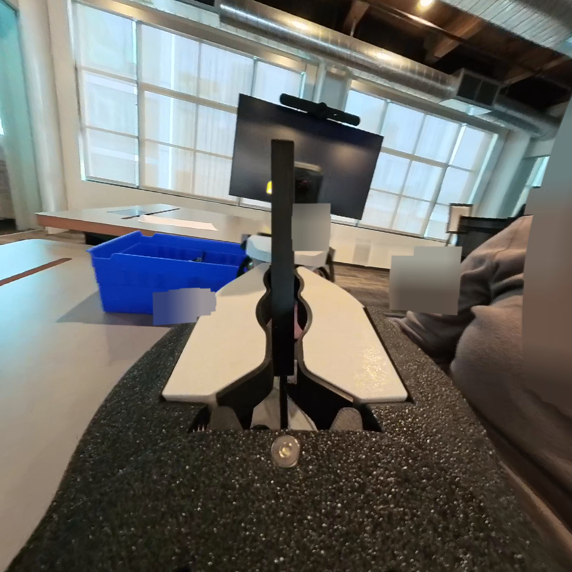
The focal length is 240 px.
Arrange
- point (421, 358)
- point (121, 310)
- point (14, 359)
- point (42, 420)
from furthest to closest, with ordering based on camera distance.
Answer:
point (121, 310) > point (14, 359) > point (42, 420) > point (421, 358)

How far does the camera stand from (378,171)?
4171 millimetres

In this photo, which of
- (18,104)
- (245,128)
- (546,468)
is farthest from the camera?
(18,104)

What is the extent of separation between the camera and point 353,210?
9.832 feet

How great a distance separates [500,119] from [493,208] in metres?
1.397

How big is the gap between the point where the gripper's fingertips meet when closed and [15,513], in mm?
229

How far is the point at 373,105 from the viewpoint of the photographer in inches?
149.91

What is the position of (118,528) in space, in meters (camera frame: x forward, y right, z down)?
(0.039, -0.027, 0.039)

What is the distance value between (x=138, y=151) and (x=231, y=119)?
1456mm

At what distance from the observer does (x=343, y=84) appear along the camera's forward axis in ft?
11.370

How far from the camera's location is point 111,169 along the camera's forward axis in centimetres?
355.9

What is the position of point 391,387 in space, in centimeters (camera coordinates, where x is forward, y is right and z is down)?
(6.5, 2.8, 2.7)

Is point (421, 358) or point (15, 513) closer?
point (421, 358)

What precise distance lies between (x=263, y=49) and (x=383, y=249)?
11.764 ft

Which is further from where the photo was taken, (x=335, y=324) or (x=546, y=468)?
(x=546, y=468)

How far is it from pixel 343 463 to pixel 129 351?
34.3cm

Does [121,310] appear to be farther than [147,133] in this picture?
No

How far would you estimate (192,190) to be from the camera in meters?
3.854

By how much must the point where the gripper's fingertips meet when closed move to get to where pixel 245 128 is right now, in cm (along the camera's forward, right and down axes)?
(231.1, -41.5, -160.3)

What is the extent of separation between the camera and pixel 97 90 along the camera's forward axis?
10.623 feet

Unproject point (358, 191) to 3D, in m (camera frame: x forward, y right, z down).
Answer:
(2.914, 0.877, -1.152)

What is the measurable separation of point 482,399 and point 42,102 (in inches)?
187.73

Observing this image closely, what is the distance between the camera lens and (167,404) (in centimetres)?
6.1

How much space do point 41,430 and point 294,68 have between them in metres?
4.618

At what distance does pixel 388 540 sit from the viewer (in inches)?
1.50

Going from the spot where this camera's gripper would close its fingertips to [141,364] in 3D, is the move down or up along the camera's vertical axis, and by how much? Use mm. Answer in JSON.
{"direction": "down", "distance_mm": 33}

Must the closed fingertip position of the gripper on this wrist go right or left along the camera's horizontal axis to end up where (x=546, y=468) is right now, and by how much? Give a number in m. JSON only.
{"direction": "right", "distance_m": 0.197}
